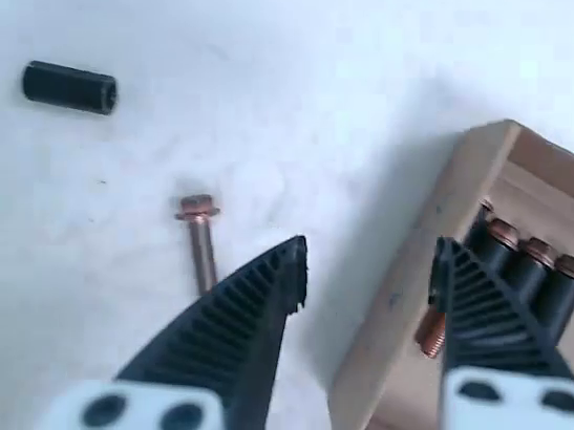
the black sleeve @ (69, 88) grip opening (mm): 17
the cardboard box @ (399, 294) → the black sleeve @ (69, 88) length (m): 0.165
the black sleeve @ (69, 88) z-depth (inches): 7.9
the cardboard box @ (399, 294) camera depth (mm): 203
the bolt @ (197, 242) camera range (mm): 213
